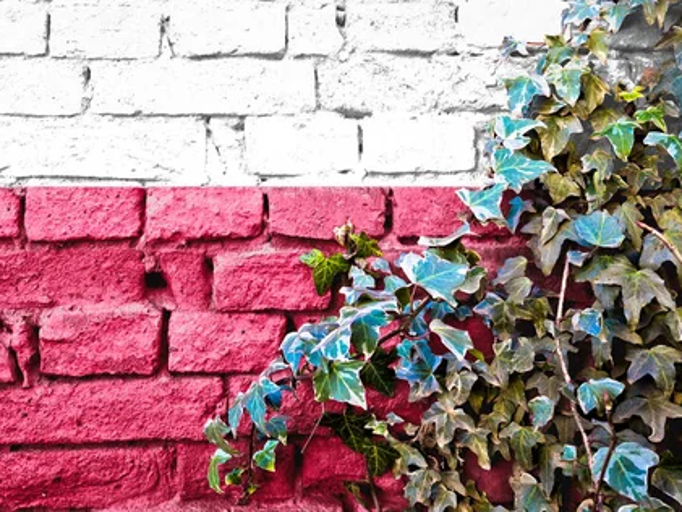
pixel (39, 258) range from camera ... 935 mm
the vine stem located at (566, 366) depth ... 911 mm
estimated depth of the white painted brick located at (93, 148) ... 966 mm
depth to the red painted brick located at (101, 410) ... 925 mm
